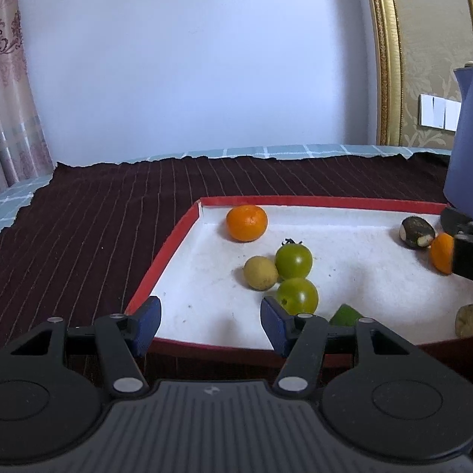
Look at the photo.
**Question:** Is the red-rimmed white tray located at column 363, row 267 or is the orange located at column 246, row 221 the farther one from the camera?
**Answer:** The orange

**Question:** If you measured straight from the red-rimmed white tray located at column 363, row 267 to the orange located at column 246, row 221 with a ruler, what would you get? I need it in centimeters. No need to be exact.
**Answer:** 13 centimeters

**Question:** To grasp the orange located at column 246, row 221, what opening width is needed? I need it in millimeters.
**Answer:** 43 millimeters

